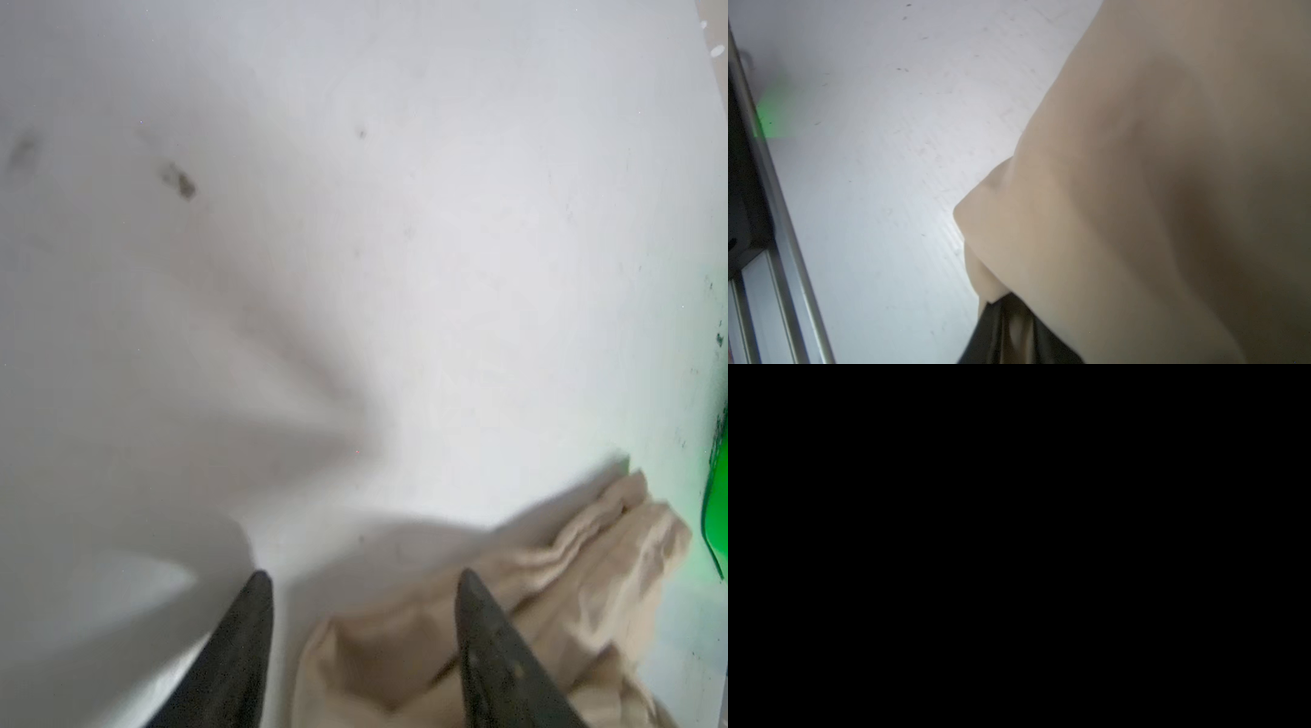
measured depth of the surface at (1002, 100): 5.0 inches
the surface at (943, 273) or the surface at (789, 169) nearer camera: the surface at (943, 273)
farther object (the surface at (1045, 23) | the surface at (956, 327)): the surface at (1045, 23)
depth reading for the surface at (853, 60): 6.3 inches
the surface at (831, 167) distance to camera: 5.6 inches
